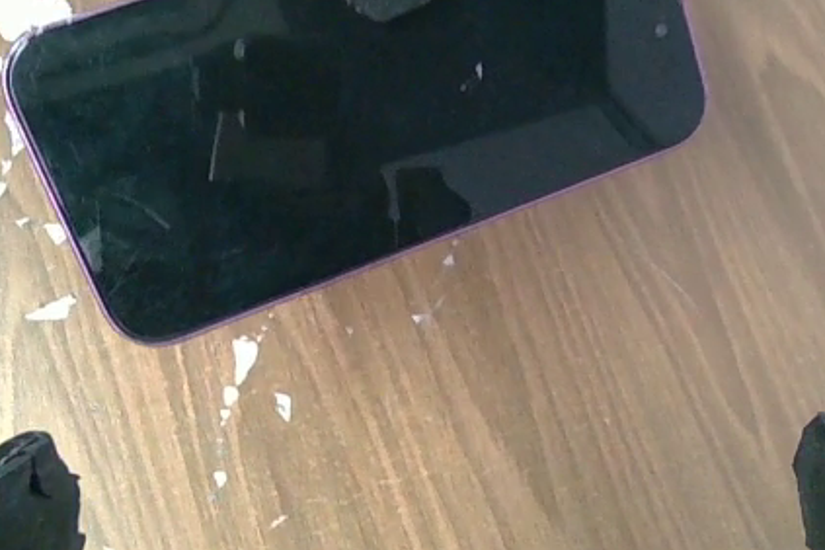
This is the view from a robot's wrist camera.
- How much should the hand move in the plane normal to the approach direction to point right at the phone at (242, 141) (mm)? A rough figure will do. Return JSON. Positive means left and down.
- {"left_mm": 40, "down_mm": -14}
- If the gripper moves 37 mm in the direction it points, is it still short of the phone, or not? Return JSON.
- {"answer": true}
